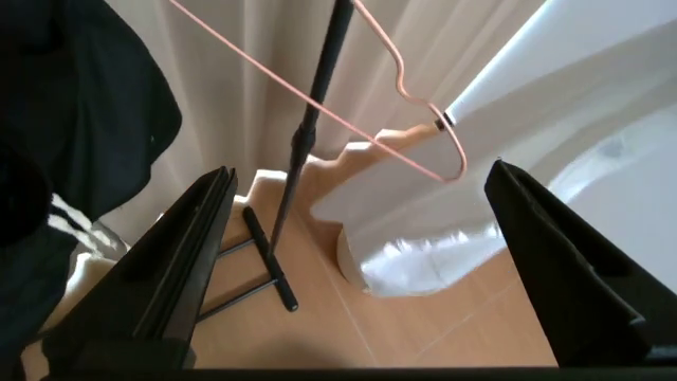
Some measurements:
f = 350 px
Q1. The spot at x=344, y=328 is how far from the camera? Use mm.
A1. 1222

Q2. Pick the nearer of the spot at x=629, y=181 and the spot at x=280, y=26.
A2. spot at x=280, y=26

Q3. What's the distance from my viewpoint to the spot at x=148, y=210? Use mm.
A3. 1017

Q4. How far away does the spot at x=287, y=247 sit from the point where this was shot? Use mm.
A4. 1287

